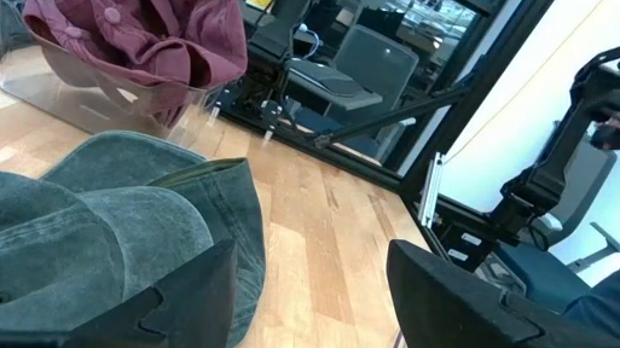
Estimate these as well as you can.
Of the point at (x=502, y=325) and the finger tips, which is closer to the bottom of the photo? the point at (x=502, y=325)
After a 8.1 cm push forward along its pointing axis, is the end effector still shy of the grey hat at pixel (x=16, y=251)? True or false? true
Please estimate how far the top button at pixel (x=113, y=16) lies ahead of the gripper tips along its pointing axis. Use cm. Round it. 38 cm
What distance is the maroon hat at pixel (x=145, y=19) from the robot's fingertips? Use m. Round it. 0.44 m
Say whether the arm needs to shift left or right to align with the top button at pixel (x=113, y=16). left
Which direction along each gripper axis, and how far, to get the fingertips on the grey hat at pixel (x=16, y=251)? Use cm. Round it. left 16 cm; down 6 cm; forward 11 cm
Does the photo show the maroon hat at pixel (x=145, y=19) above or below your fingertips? above
